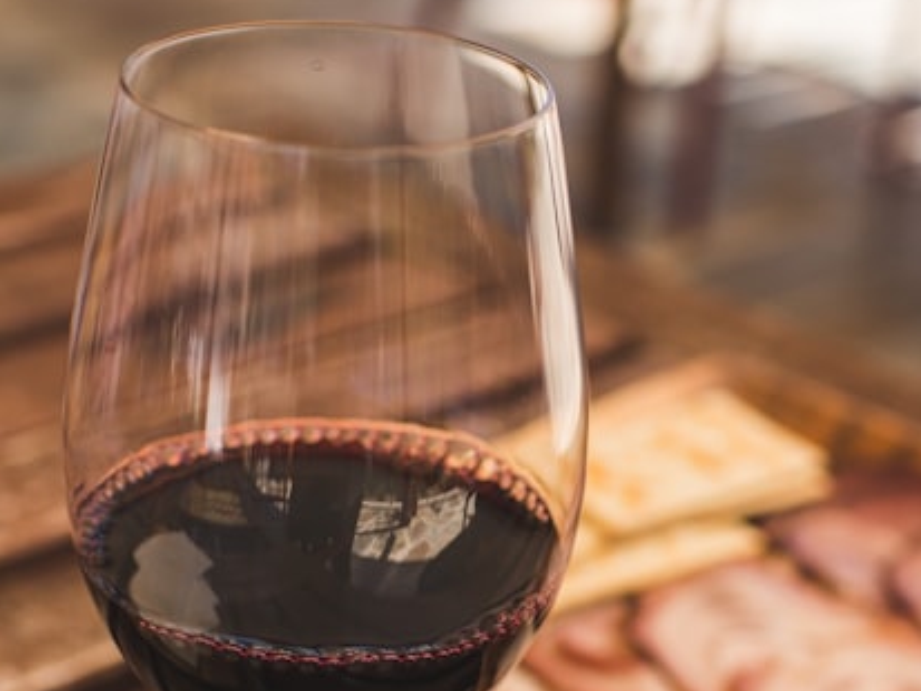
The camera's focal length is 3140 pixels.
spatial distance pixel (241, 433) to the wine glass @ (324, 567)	0.03 m
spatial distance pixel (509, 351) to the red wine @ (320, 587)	0.05 m
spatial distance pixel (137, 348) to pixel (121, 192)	0.03 m
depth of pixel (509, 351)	0.53 m
